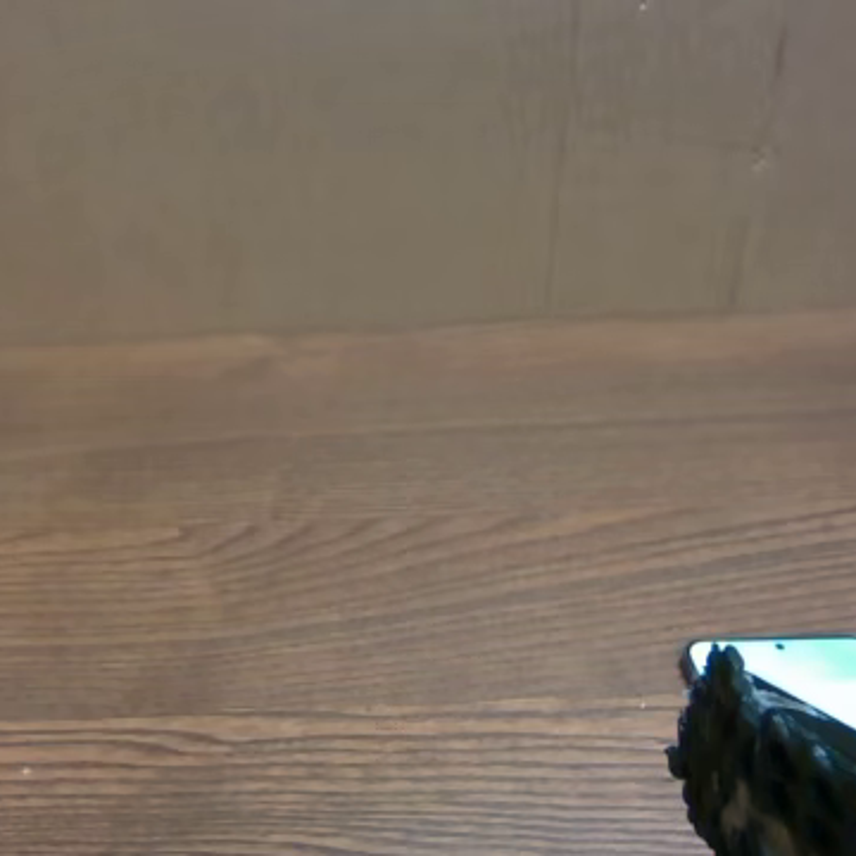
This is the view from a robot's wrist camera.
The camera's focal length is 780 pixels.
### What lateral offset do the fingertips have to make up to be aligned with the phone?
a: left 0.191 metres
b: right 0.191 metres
b: right 0.191 metres

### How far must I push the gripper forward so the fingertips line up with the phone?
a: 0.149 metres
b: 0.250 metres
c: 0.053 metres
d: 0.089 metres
a: 0.149 metres

